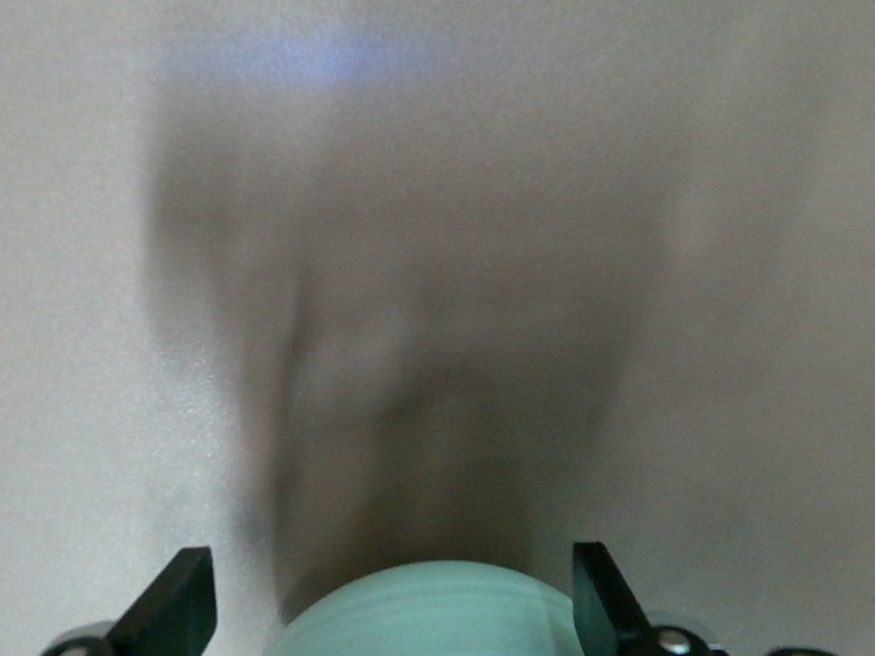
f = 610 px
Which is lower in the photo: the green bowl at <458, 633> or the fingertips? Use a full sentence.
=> In the photo, the green bowl at <458, 633> appears lower than the fingertips.
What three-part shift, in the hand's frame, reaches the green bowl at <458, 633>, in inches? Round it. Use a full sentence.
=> Reaching the green bowl at <458, 633> means the fingers travel 1 inch to the right, 0 inches down and 1 inch back.
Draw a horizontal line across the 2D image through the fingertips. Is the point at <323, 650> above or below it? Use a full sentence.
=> In the 2D image, the point at <323, 650> is below the fingertips.
